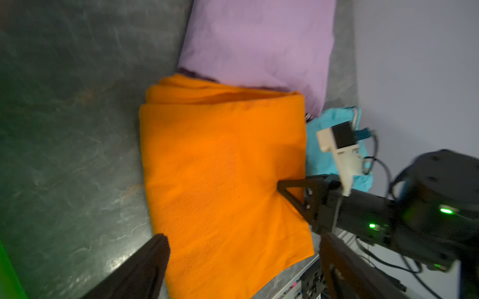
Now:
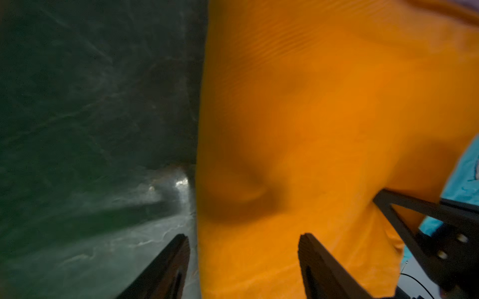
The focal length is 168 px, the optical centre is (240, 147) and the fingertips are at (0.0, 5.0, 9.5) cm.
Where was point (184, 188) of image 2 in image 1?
[142, 199]
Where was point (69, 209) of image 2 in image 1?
[78, 218]
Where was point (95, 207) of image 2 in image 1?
[92, 215]
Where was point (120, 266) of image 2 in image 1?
[105, 255]
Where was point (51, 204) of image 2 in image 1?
[69, 215]
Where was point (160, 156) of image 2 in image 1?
[126, 182]
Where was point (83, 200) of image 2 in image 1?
[86, 212]
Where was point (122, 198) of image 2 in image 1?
[106, 208]
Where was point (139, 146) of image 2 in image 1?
[115, 178]
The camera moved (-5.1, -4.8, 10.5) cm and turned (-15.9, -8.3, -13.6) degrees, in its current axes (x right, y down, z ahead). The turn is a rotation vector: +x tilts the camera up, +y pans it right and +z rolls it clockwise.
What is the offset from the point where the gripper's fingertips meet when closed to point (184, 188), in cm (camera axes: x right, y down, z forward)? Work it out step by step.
In image 1: (142, 199)
Lens distortion: small
Corrected for the turn = (142, 199) rotated by (15.9, 8.3, 13.6) degrees = (171, 130)
Shift in y = 130 - 188 = -58 px
Pixels from centre = 130 - 147 = -17 px
Depth = (focal length * move down - pixels from centre * move ahead) / shift = (168 * (-4.8) - (-17) * 10.5) / (-58) = (-806.4 - (-178.5)) / (-58) = -627.9 / (-58) = 10.8 cm
Right of the camera = (x - centre x) * depth / focal length = (184 - 240) * 10.8 / 168 = -3.6 cm
Down from the camera = (y - centre y) * depth / focal length = (188 - 147) * 10.8 / 168 = 2.6 cm
Offset = (right, down, depth) - fingertips = (-3.6, 2.6, 10.8) - (0.0, 5.0, 9.5) = (-3.6, -2.4, 1.3) cm
Between the fingers? no
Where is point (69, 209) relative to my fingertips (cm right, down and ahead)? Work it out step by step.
In image 1: (78, 218)
Lens distortion: small
Corrected for the turn = (78, 218) rotated by (15.9, 8.3, 13.6) degrees = (120, 133)
Shift in y = 133 - 209 = -76 px
Pixels from centre = 133 - 147 = -14 px
Depth = (focal length * move down - pixels from centre * move ahead) / shift = (168 * (-4.8) - (-14) * 10.5) / (-76) = (-806.4 - (-147)) / (-76) = -659.4 / (-76) = 8.7 cm
Right of the camera: about -8.9 cm
Down from the camera: about 3.0 cm
Offset = (right, down, depth) - fingertips = (-8.9, 3.0, 8.7) - (0.0, 5.0, 9.5) = (-8.9, -2.0, -0.8) cm
Between the fingers? no
